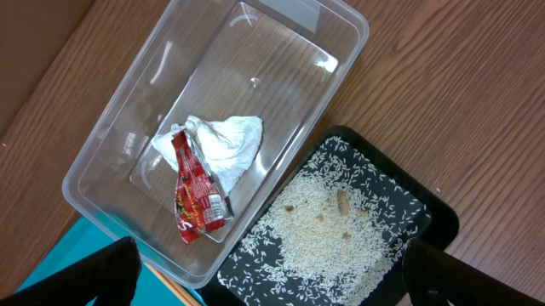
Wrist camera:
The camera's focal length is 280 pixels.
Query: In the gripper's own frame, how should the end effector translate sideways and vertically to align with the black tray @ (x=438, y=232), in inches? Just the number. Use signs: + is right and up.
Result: 7.8, -6.0
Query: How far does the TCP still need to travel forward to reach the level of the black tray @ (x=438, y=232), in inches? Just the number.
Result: 7.3
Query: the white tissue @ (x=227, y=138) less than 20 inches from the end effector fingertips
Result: Yes
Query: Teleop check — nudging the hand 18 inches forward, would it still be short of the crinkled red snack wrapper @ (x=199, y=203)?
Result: No
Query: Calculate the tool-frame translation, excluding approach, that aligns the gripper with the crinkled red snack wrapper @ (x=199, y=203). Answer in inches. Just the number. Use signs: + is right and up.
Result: -3.5, -5.1
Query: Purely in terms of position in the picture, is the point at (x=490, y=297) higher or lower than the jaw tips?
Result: Lower
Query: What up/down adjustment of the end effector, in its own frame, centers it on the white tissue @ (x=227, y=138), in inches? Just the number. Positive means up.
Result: -2.3
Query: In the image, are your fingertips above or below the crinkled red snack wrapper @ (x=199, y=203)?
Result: Below
